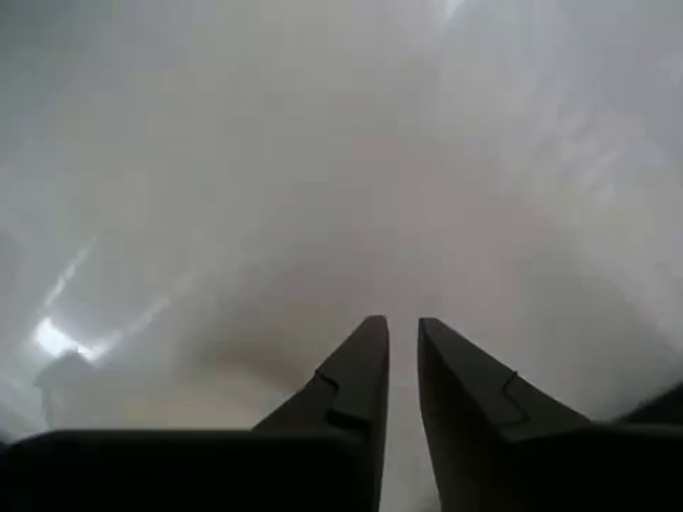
farther from camera: point x=572, y=289 than point x=91, y=279? (yes/no)
No
From where the camera is, is point x=453, y=475 the more distant one compared to point x=461, y=299? (yes/no)
No
Say whether point x=372, y=160 is located less than 510 millimeters from the camera that shot this. (yes/no)
Yes
